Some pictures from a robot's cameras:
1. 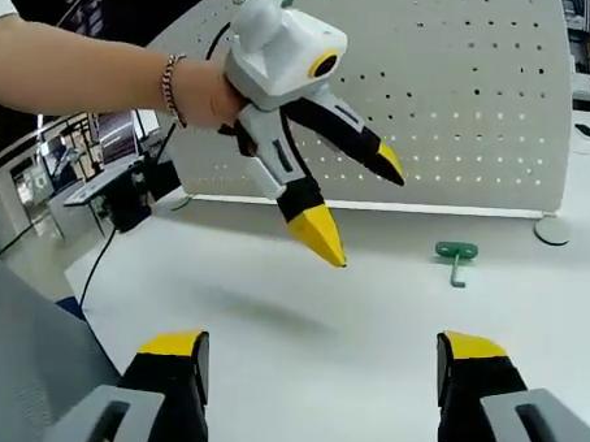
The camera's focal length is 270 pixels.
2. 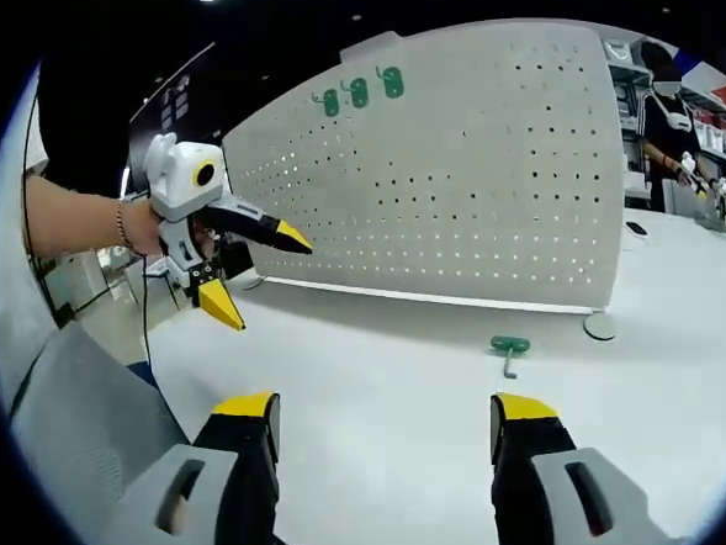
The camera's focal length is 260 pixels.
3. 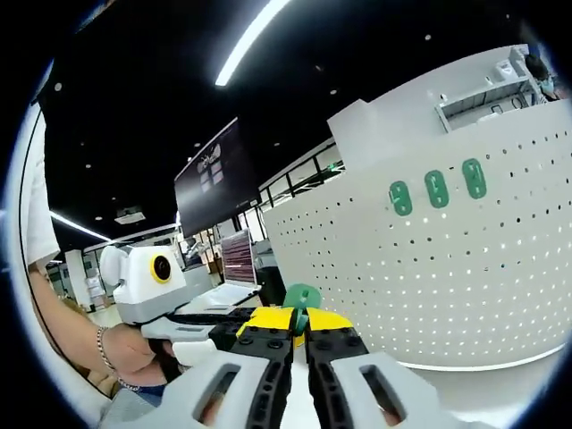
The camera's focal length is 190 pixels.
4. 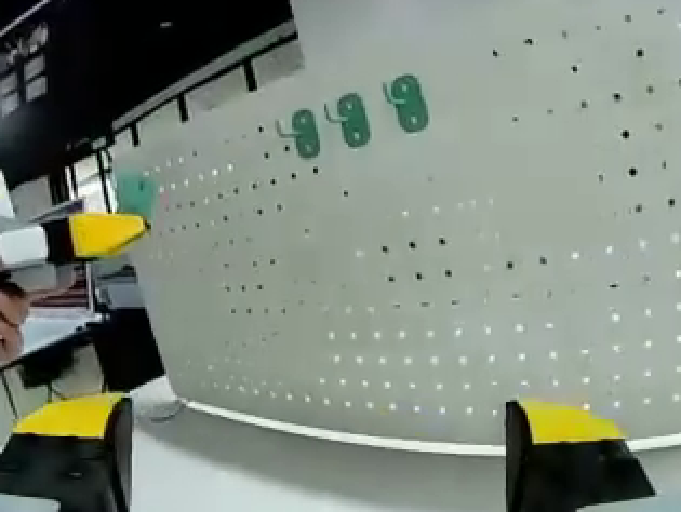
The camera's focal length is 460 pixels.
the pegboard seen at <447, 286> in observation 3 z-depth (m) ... 0.181
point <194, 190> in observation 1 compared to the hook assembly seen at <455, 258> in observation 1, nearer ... hook assembly seen at <455, 258> in observation 1
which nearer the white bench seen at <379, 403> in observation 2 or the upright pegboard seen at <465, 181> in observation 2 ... white bench
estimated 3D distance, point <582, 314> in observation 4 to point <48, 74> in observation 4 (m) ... 0.910
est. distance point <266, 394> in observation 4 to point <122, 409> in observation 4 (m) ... 0.434
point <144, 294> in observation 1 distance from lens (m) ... 0.337
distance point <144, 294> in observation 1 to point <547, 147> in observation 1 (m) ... 0.539
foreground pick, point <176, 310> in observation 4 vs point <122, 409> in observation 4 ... point <122, 409> in observation 4
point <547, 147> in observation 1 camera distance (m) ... 0.198
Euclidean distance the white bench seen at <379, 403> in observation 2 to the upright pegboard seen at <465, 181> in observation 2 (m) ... 0.264
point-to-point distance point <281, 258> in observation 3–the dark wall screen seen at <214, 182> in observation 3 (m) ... 0.458
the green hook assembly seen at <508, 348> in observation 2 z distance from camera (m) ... 0.241
